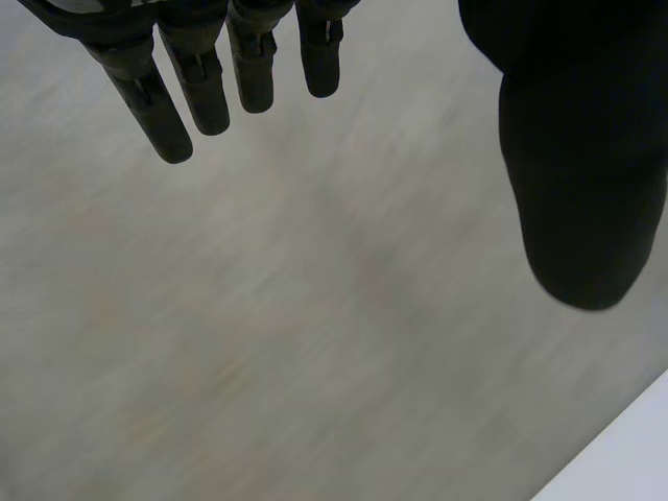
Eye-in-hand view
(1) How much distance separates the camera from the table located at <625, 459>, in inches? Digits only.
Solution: 22.2
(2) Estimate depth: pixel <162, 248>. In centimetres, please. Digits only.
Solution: 61.4
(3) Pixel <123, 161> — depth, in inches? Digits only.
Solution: 25.1
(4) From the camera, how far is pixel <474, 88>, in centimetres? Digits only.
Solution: 77.5
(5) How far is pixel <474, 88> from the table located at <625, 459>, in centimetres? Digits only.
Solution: 65.2
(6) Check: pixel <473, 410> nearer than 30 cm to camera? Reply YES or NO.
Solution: NO
